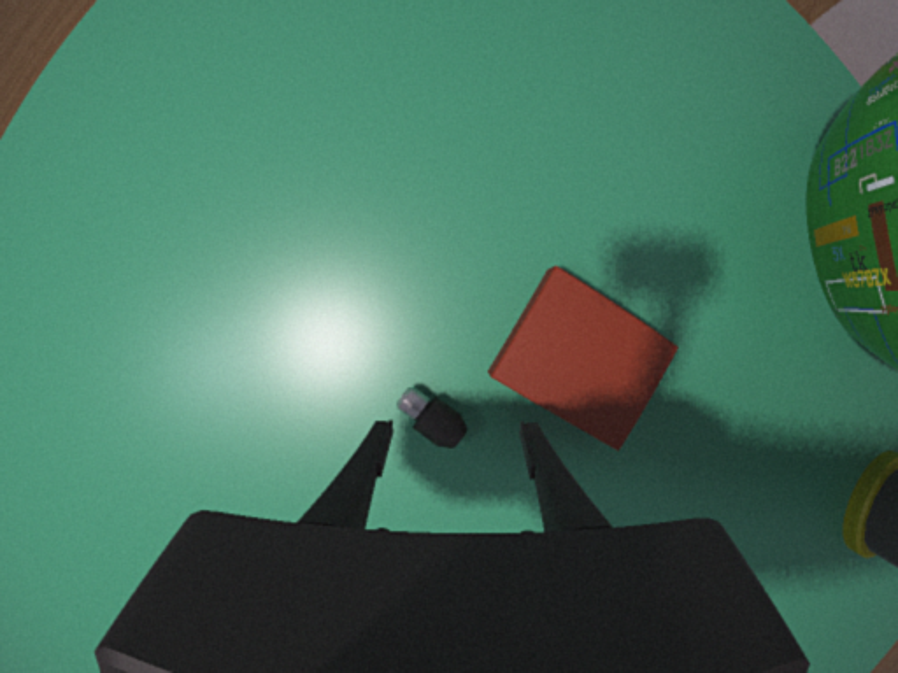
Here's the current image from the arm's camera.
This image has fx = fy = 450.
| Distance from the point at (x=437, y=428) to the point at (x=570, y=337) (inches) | 3.0 |
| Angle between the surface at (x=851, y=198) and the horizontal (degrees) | 76 |
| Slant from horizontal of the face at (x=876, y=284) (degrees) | 78 |
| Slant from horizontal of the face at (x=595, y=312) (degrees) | 0 |
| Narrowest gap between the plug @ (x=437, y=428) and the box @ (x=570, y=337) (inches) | 1.0 |
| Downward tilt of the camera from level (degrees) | 87 |
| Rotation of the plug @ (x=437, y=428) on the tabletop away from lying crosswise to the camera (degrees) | 38 |
